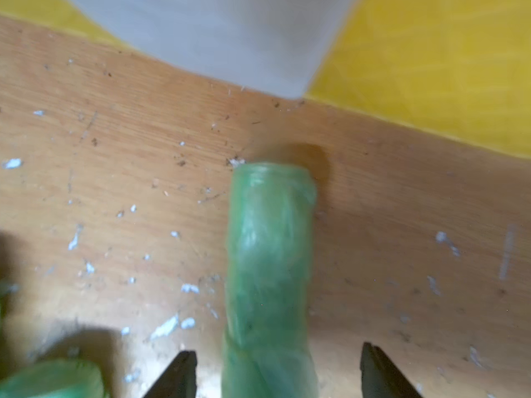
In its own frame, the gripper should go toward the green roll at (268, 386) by 2 mm left and 15 mm down.
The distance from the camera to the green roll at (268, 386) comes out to 104 mm.
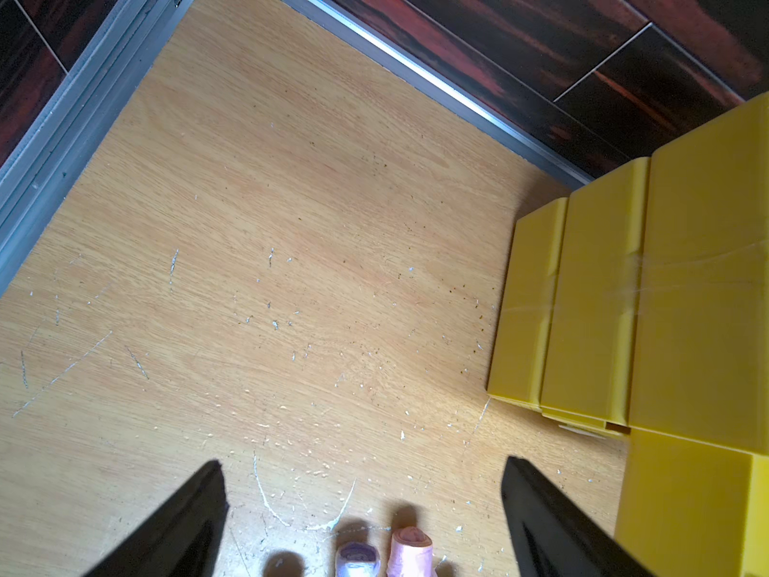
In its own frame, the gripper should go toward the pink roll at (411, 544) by 45 mm right and 230 mm down.
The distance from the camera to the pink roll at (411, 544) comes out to 288 mm.
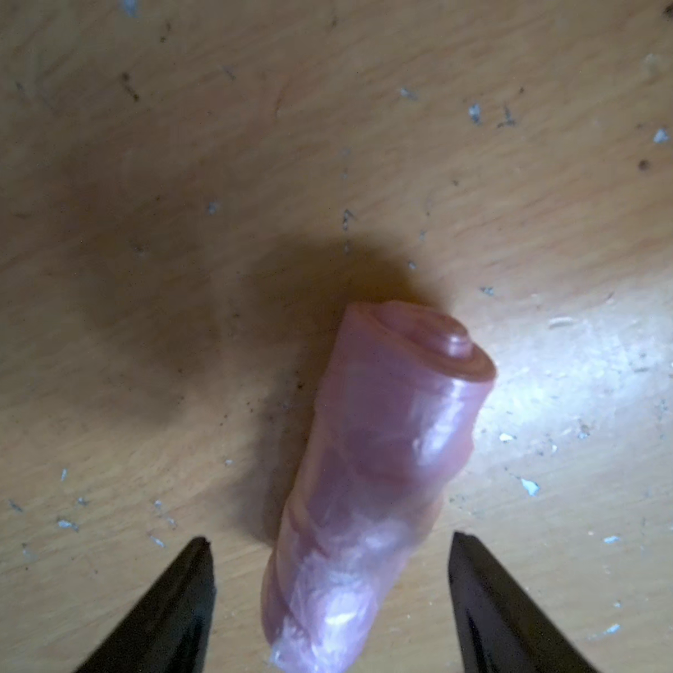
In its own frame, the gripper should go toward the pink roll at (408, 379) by 17 mm right and 46 mm up.
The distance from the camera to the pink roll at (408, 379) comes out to 79 mm.
